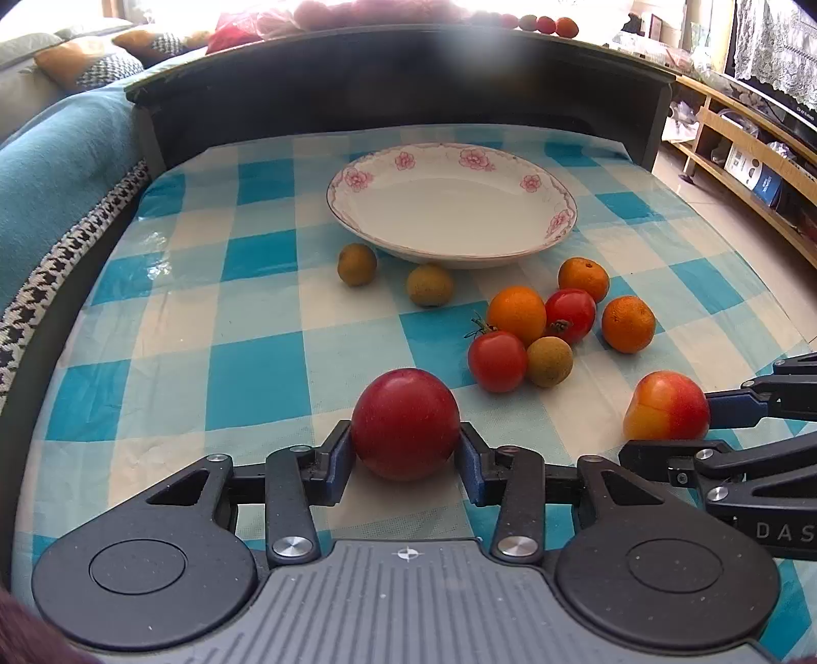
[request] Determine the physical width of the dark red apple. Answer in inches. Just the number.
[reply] 1.5
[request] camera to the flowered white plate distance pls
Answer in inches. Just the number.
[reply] 9.7
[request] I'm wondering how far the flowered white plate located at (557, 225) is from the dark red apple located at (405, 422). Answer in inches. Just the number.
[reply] 7.8
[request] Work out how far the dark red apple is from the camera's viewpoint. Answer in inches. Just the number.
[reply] 4.9
